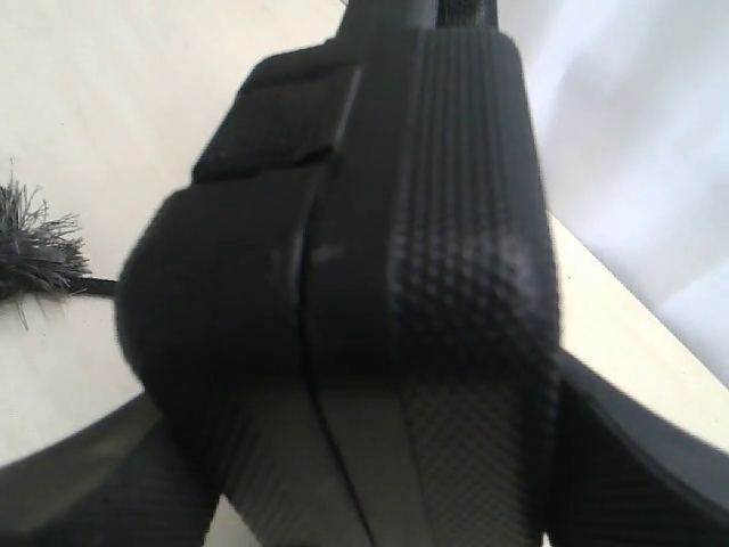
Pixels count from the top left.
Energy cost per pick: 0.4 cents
How far is point (524, 399) located from the tuft at (35, 245)? Measure in cm. Just the number.
=> 24.8
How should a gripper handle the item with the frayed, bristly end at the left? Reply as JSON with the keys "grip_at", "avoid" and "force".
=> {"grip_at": "the thin dark stem", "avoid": "crushing the bristly end", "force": "gentle"}
what depth is point (565, 468) at
Measure in cm. Just the number.
=> 8.9
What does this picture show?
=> A large, black, textured object fills the middle of a close-up view over a pale surface, with a dark bristly tuft on a thin stem at the left.
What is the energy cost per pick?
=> 0.4 cents
